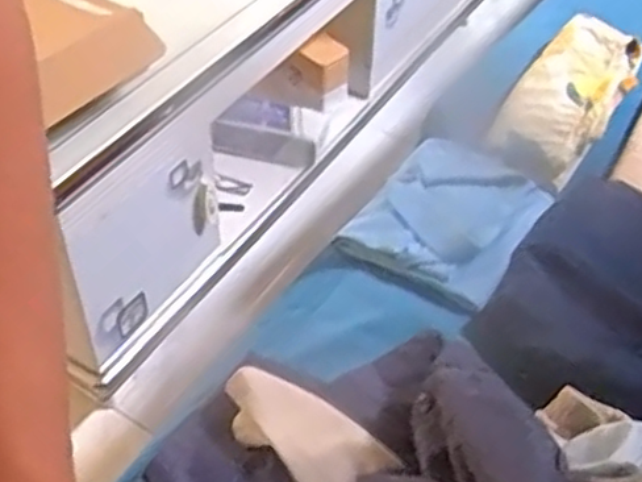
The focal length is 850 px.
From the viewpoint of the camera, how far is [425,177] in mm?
1000

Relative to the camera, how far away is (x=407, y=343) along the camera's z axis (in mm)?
863

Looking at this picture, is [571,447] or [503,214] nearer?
[571,447]

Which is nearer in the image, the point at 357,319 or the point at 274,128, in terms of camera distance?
the point at 357,319

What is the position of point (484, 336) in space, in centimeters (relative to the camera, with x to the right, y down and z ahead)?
(16.5, 9.5, 85.3)

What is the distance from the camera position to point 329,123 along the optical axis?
5.664 feet

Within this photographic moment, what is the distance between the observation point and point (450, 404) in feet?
2.34

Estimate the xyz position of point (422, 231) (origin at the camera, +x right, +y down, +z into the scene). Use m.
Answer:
(0.114, -0.011, 0.947)

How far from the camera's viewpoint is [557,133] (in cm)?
112.9

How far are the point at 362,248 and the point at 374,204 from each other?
0.09 metres

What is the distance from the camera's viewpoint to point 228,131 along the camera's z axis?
1562 mm

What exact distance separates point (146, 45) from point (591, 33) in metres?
0.62

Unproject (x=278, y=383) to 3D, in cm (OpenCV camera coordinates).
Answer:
(-3.8, 12.8, 77.8)

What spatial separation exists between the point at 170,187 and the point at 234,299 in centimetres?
35.9

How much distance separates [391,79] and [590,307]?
96.7 centimetres

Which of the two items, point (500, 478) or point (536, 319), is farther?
point (536, 319)

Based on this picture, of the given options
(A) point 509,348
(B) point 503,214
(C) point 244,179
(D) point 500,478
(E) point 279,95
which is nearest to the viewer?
(D) point 500,478

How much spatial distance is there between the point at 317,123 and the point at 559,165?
2.325 ft

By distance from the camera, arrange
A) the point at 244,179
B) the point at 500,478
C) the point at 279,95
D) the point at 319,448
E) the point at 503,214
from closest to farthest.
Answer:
1. the point at 500,478
2. the point at 319,448
3. the point at 503,214
4. the point at 244,179
5. the point at 279,95

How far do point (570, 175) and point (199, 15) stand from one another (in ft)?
4.72

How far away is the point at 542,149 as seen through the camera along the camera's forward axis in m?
1.12

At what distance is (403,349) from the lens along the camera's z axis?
0.86 m

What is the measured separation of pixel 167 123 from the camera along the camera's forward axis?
1.14 metres
